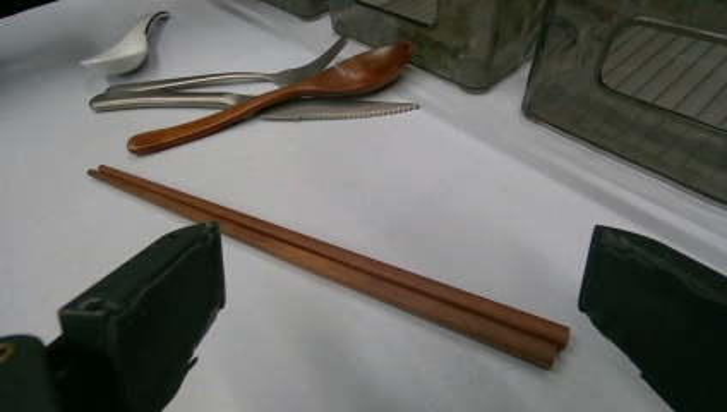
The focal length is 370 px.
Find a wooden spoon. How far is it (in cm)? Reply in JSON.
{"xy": [364, 72], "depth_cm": 22.9}
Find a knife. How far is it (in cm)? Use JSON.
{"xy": [306, 109], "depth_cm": 23.1}
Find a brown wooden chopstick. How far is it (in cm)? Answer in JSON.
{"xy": [506, 339], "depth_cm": 12.5}
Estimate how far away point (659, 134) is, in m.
0.159
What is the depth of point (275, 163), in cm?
20.5
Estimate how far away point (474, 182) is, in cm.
17.8
